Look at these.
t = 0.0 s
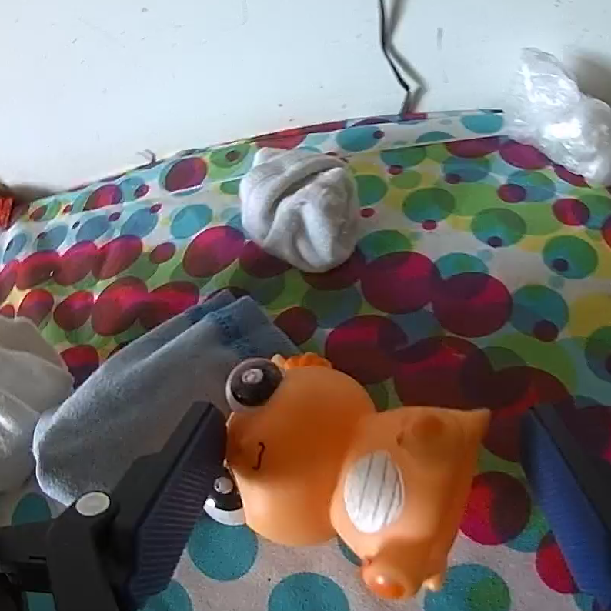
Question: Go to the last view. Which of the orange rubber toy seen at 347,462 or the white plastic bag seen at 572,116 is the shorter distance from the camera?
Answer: orange rubber toy

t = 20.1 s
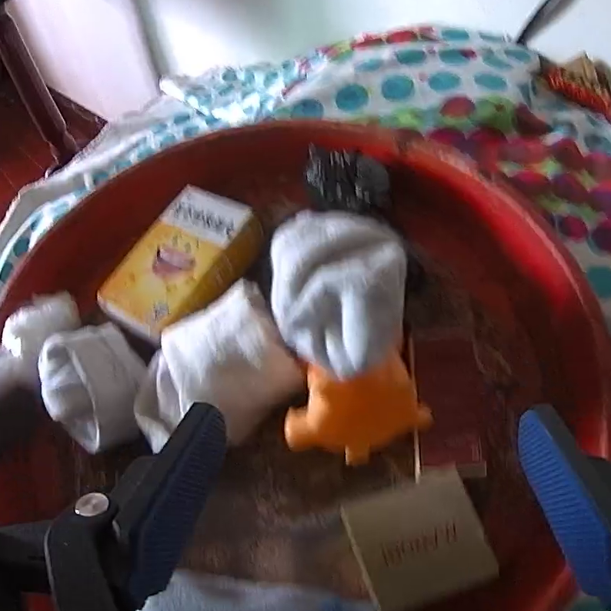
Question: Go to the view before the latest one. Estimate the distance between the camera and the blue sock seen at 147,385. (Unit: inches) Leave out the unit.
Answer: 5

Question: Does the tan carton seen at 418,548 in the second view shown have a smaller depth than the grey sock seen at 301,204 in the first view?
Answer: Yes.

